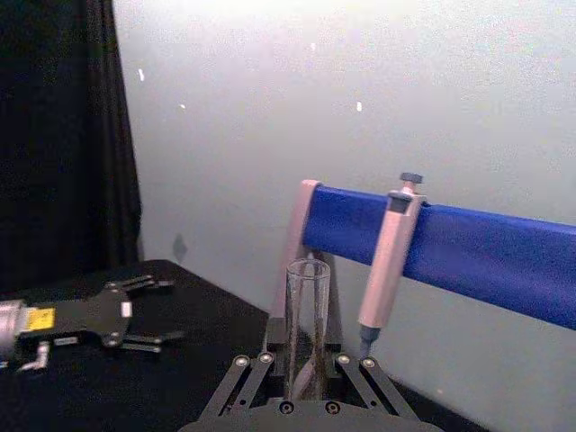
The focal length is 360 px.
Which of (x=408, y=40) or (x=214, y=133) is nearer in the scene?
(x=408, y=40)

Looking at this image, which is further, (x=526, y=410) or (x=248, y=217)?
(x=248, y=217)

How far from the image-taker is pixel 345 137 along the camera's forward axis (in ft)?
1.600

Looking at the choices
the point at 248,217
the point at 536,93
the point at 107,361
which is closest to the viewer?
the point at 536,93

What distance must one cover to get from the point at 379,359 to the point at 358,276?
0.397 feet

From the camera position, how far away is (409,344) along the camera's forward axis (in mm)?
467

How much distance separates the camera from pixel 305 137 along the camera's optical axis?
537 mm

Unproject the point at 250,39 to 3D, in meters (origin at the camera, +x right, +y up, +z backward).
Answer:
(-0.058, 0.292, -0.581)

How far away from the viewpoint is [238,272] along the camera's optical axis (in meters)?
0.712

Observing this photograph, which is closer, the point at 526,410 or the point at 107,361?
the point at 526,410

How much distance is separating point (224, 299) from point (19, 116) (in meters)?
0.622

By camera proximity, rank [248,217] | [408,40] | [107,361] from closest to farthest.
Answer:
[408,40] → [107,361] → [248,217]

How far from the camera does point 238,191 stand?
0.669 metres

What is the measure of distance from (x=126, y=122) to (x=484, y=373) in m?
0.930

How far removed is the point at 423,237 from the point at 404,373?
262mm

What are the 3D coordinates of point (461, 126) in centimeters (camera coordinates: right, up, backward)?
(19.0, 9.7, -38.1)

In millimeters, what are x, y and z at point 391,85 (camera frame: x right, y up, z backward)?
(128, 159, -428)

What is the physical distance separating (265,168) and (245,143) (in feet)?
0.218

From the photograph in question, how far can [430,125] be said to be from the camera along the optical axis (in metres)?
0.404

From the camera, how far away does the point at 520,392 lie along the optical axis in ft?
1.252

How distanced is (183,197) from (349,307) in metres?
0.472

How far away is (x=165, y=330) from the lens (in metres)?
0.587

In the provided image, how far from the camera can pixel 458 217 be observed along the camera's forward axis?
29.2 cm
